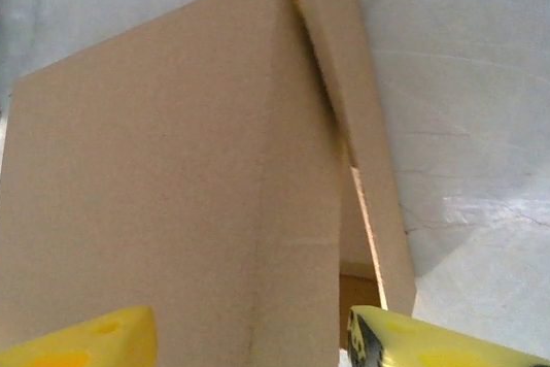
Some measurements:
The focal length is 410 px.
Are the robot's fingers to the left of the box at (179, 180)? no
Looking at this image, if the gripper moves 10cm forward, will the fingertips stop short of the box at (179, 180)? no
